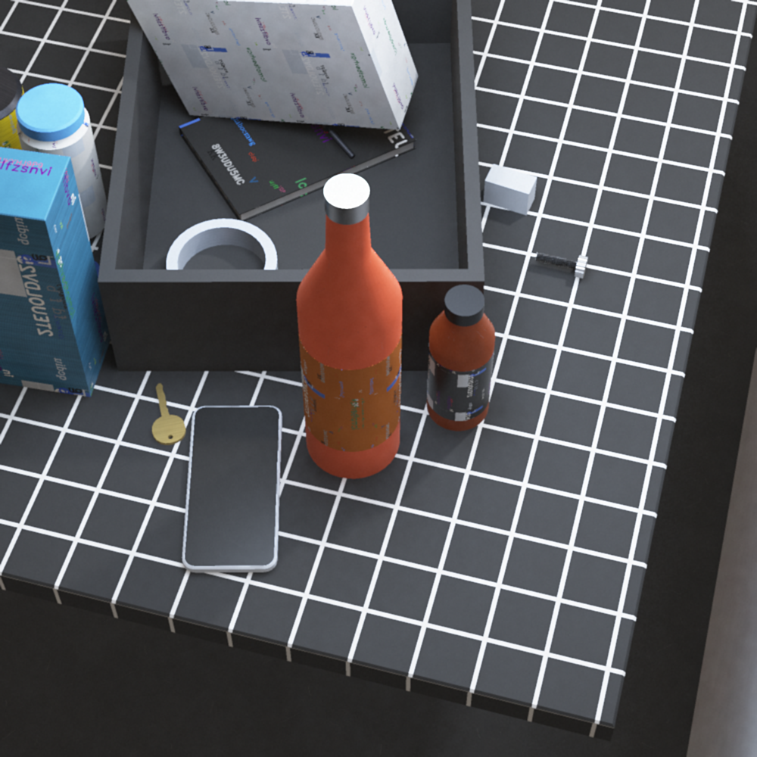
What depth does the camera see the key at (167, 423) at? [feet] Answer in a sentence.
The camera is 4.4 ft from the key at (167, 423).
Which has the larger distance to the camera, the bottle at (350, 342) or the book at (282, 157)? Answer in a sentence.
That would be the book.
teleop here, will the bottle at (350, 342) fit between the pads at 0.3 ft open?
yes
